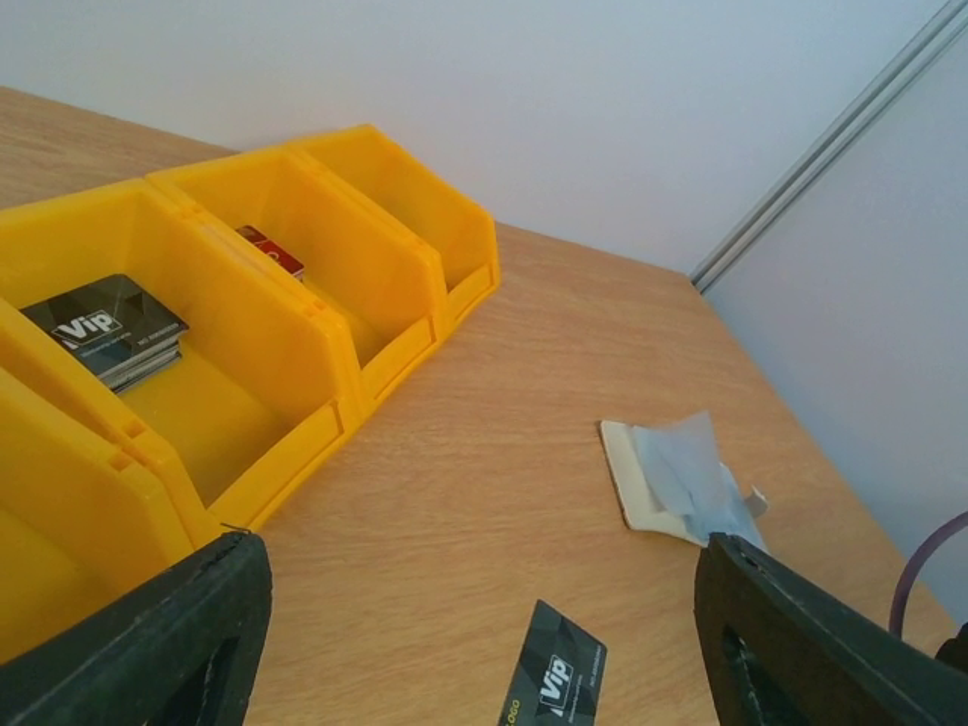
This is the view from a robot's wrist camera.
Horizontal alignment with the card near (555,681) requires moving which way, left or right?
right
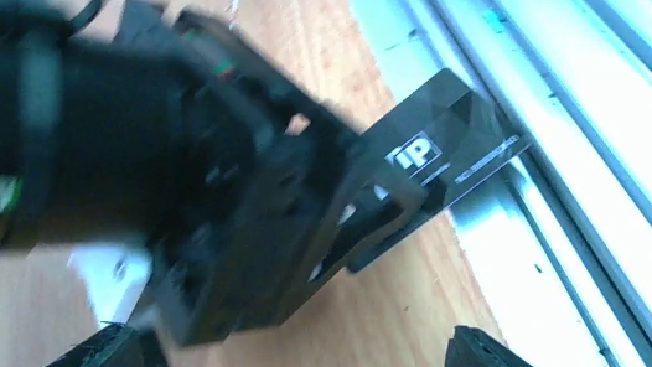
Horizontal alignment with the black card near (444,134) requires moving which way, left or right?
right
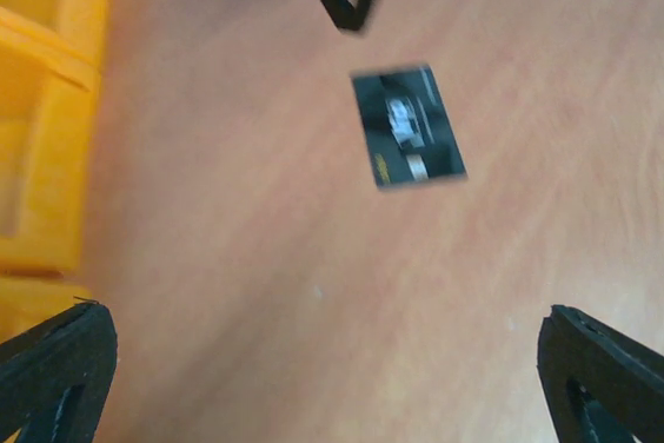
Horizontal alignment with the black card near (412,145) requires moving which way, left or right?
right
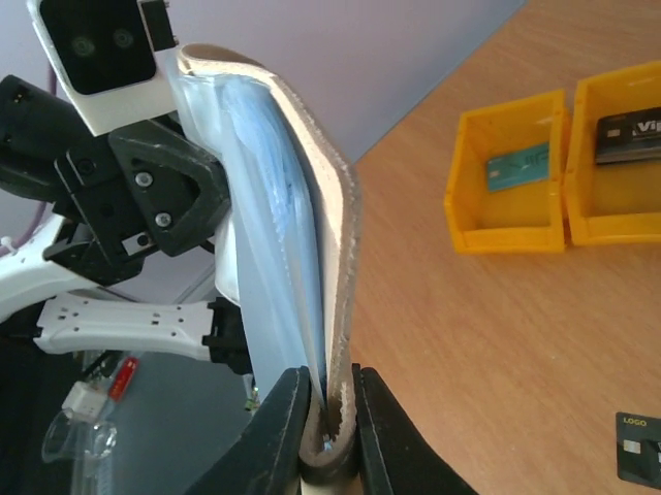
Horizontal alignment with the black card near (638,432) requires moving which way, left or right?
right
